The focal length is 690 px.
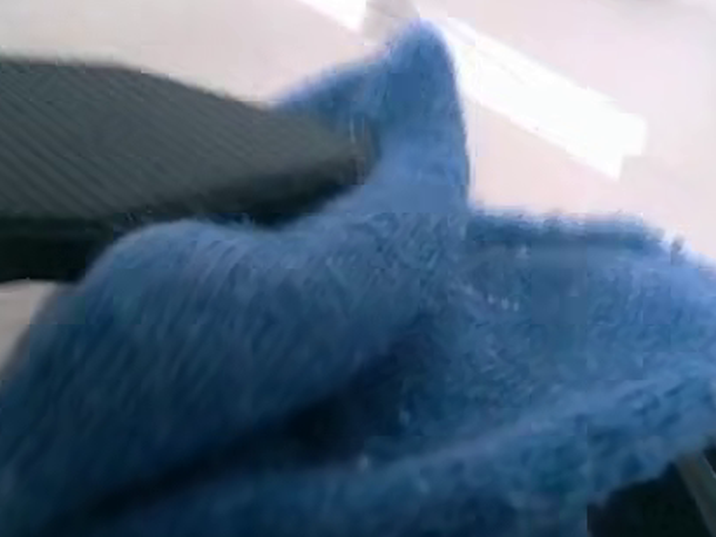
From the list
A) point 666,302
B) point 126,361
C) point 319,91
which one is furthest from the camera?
point 319,91

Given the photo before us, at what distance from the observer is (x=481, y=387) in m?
0.07

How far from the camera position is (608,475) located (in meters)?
0.06

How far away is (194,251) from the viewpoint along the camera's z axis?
5.4 cm

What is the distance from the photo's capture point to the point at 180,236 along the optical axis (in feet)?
0.18

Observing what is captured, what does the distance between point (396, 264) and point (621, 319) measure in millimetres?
28

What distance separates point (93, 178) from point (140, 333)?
0.058 feet

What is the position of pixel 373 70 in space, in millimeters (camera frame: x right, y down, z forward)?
(2, -27, 95)

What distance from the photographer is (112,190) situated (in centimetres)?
6.1

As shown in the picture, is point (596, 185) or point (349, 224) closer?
point (349, 224)

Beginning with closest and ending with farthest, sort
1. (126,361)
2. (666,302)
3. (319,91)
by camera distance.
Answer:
(126,361), (666,302), (319,91)

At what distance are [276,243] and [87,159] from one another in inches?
0.77

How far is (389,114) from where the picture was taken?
0.09 meters

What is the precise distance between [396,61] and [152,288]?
5.5 cm

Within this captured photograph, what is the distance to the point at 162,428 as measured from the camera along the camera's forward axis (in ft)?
0.17

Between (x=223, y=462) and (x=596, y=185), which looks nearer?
(x=223, y=462)

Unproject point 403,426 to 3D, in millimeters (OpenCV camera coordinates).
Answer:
(4, 15, 63)

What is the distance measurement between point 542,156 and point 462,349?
0.590 feet

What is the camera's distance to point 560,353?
7.1 cm

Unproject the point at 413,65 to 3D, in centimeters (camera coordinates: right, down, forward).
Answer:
(0.7, -2.7, 9.3)

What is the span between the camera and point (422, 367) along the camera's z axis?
66mm

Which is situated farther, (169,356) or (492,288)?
(492,288)
